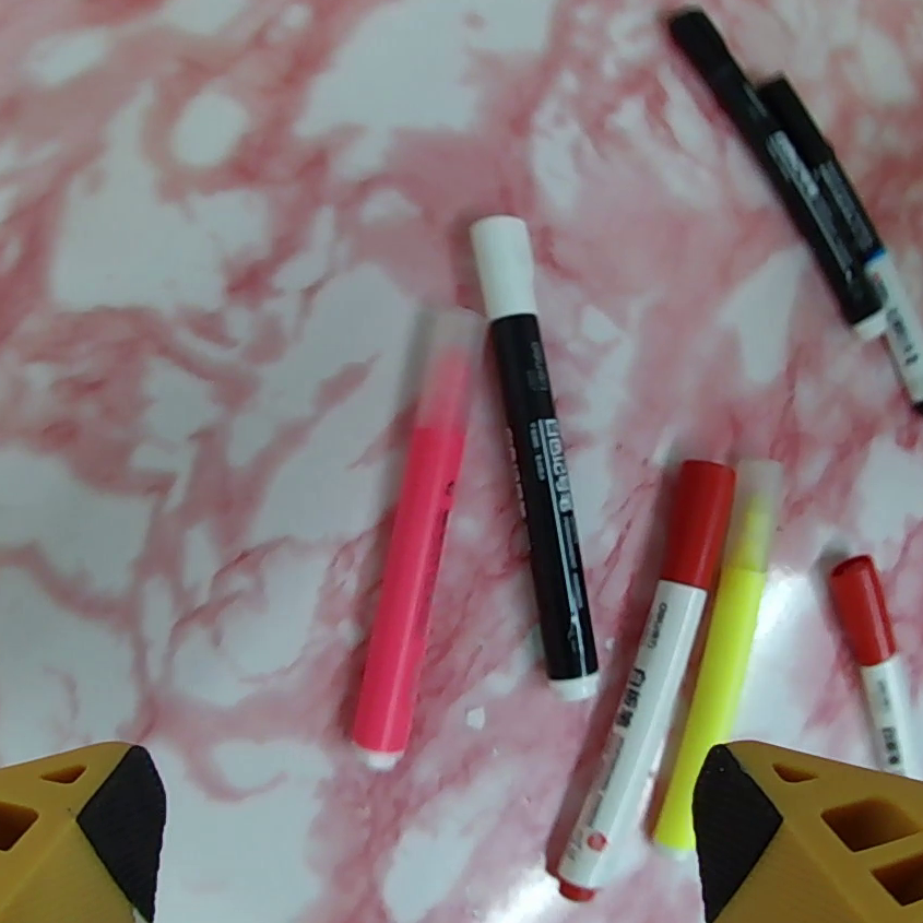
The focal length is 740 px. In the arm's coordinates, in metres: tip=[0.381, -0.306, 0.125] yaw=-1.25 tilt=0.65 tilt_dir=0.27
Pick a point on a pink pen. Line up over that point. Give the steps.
Pink pen: at (413, 540)
Spot straight below the gripper: (369, 659)
Gap right in the image ≈ 0.012 m
Gap up in the image ≈ 0.034 m
Image right, in the arm's axes = (cos(yaw), sin(yaw)) = (cos(-1.25), sin(-1.25)) = (0.315, -0.949)
Image up, in the arm's axes = (-sin(yaw), cos(yaw)) = (0.949, 0.315)
Move = gap right * image right + gap up * image up = 0.012 * (0.315, -0.949) + 0.034 * (0.949, 0.315) = (0.036, -0.001) m
New position = tip + move = (0.381, -0.306) + (0.036, -0.001) = (0.417, -0.307) m
Distance to move = sqrt(0.036^2 + (-0.001)^2) = 0.036 m
Lined up already (within 0.02 m)? 0.036 >= 0.02, so no
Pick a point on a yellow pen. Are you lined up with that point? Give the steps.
Yellow pen: at (724, 651)
Spot straight below the gripper: (369, 659)
Gap right in the image ≈ 0.108 m
Gap up in the image ≈ -0.003 m
Image right, in the arm's axes = (cos(yaw), sin(yaw)) = (cos(-1.25), sin(-1.25)) = (0.315, -0.949)
Image up, in the arm's axes = (-sin(yaw), cos(yaw)) = (0.949, 0.315)
Move = gap right * image right + gap up * image up = 0.108 * (0.315, -0.949) + (-0.003) * (0.949, 0.315) = (0.031, -0.103) m
New position = tip + move = (0.381, -0.306) + (0.031, -0.103) = (0.412, -0.409) m
Distance to move = sqrt(0.031^2 + (-0.103)^2) = 0.108 m
Lined up (within 0.02 m)? 0.108 >= 0.02, so no
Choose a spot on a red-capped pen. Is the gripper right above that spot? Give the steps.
Red-capped pen: at (636, 694)
Spot straight below the gripper: (369, 659)
Gap right in the image ≈ 0.078 m
Gap up in the image ≈ -0.013 m
Image right, in the arm's axes = (cos(yaw), sin(yaw)) = (cos(-1.25), sin(-1.25)) = (0.315, -0.949)
Image up, in the arm's axes = (-sin(yaw), cos(yaw)) = (0.949, 0.315)
Move = gap right * image right + gap up * image up = 0.078 * (0.315, -0.949) + (-0.013) * (0.949, 0.315) = (0.012, -0.078) m
New position = tip + move = (0.381, -0.306) + (0.012, -0.078) = (0.393, -0.384) m
Distance to move = sqrt(0.012^2 + (-0.078)^2) = 0.079 m
Lined up (within 0.02 m)? 0.079 >= 0.02, so no
